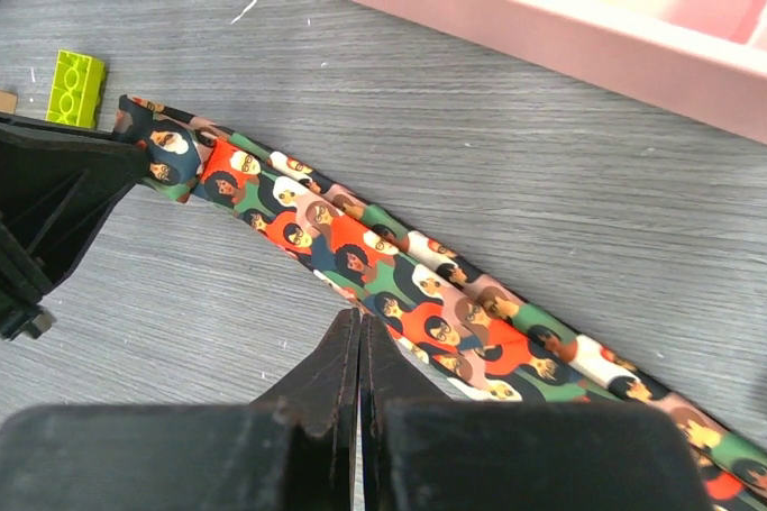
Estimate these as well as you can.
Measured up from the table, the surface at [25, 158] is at 112 mm.
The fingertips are 83 mm off the table.
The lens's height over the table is 218 mm.
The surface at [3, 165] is 119 mm above the table.
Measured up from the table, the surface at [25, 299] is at 111 mm.
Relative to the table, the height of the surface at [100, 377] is 0 mm.
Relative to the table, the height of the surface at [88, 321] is 0 mm.
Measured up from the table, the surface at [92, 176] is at 80 mm.
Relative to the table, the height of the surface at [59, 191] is 95 mm.
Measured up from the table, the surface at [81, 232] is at 79 mm.
